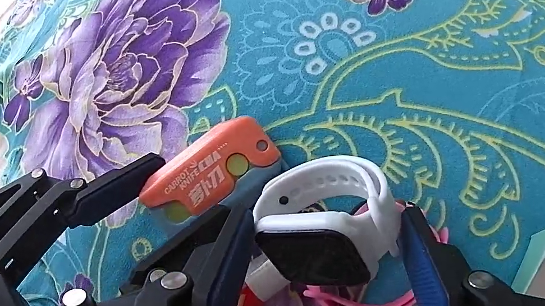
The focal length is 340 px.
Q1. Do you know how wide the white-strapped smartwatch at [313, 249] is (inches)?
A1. 1.9 inches

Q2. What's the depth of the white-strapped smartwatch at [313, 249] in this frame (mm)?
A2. 104 millimeters

